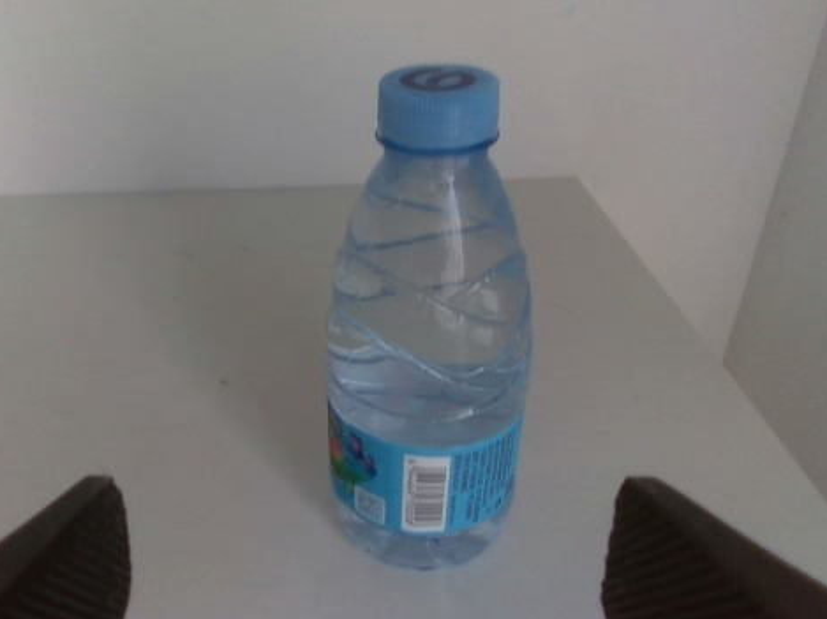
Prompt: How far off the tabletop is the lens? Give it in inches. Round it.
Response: 9 inches

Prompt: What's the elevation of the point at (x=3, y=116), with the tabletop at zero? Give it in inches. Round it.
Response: 2 inches

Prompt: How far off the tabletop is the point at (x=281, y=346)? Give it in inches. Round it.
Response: 0 inches

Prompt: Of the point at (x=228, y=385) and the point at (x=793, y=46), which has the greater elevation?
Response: the point at (x=793, y=46)

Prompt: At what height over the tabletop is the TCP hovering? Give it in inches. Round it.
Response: 5 inches

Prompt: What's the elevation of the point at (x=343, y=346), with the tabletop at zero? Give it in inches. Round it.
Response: 3 inches

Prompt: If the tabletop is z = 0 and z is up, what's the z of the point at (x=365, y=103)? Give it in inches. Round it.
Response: 2 inches

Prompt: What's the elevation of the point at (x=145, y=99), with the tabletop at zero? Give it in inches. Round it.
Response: 3 inches

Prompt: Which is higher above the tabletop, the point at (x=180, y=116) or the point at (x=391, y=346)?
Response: the point at (x=391, y=346)

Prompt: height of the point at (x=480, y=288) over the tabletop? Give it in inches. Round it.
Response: 4 inches

